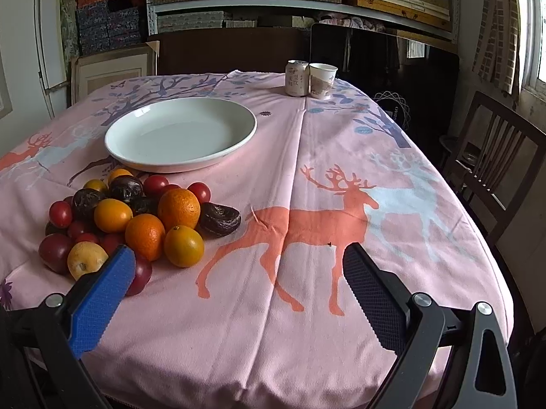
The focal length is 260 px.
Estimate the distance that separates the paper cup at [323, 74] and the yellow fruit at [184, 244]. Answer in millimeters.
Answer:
About 543 millimeters apart.
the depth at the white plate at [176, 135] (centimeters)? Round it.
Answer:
Somewhere near 45 centimeters.
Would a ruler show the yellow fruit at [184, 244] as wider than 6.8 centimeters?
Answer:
No.
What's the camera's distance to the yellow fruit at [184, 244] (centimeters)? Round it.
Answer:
Approximately 21 centimeters.
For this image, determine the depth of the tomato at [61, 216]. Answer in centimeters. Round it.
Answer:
About 22 centimeters from the camera.
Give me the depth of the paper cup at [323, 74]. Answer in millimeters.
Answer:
About 583 millimeters from the camera.
